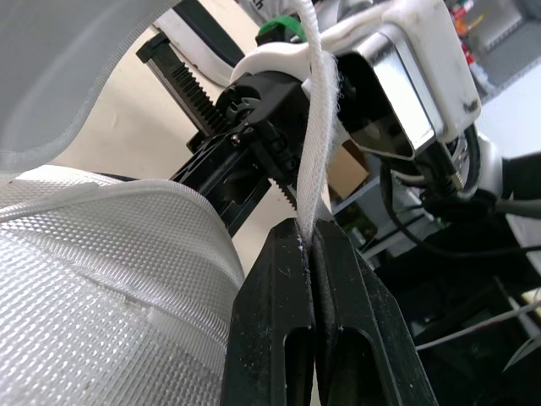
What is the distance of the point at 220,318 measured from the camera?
0.094m

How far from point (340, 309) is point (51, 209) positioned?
7.6cm

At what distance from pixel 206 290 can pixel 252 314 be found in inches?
1.53

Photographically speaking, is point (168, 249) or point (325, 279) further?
point (168, 249)

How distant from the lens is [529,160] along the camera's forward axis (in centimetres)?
27.8

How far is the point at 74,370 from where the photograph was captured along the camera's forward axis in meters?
0.068

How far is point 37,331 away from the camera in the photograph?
0.223ft

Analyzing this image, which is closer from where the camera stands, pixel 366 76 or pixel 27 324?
pixel 27 324

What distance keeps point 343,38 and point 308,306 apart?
0.085 metres

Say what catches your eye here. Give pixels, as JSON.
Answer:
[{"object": "thin white strap", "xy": [316, 126]}]

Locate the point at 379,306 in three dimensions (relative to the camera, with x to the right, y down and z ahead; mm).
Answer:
(20, 20, 62)

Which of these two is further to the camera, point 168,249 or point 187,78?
point 187,78

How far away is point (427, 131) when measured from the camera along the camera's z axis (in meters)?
0.100

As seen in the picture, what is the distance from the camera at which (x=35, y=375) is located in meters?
0.064

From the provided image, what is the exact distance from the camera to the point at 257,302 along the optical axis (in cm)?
6.2

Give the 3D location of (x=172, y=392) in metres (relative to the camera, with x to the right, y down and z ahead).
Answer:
(-0.023, 0.044, 0.075)

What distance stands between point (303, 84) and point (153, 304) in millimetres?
96

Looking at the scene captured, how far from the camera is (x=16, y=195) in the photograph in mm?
92
